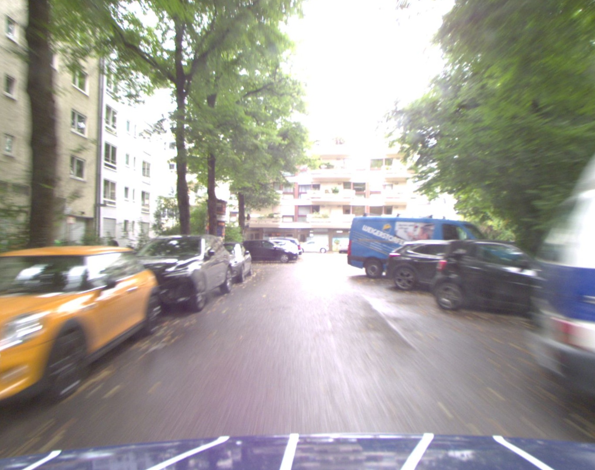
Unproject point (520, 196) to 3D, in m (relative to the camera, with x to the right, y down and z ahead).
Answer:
(7.88, -1.37, 14.12)

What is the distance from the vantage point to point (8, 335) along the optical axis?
3452mm

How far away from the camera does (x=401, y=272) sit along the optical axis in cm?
1179

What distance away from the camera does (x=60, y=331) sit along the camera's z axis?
3805 mm

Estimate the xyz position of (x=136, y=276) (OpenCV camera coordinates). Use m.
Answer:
(-2.52, 0.64, 6.17)

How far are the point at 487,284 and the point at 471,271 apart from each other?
429 mm

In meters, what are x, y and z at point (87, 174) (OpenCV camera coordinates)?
(-13.45, -3.85, 25.28)

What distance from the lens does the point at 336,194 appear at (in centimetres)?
4533

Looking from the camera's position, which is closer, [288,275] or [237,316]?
[237,316]

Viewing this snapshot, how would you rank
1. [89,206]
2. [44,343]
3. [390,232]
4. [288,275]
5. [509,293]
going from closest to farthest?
[44,343], [509,293], [390,232], [288,275], [89,206]

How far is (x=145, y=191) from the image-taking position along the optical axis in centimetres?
3467

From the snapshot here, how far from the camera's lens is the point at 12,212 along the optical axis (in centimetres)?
1260

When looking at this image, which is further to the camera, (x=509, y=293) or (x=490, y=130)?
(x=490, y=130)

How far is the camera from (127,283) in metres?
5.84

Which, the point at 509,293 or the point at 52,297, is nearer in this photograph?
the point at 52,297

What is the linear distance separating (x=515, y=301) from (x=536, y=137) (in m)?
8.91

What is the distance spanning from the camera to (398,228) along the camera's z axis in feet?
46.2

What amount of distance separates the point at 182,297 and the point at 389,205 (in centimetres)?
4628

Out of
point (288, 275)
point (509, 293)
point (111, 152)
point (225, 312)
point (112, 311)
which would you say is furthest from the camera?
point (111, 152)

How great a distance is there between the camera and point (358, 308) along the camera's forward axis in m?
9.00

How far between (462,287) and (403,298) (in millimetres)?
2701

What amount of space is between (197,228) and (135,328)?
2513 cm

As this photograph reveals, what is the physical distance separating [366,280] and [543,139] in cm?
771
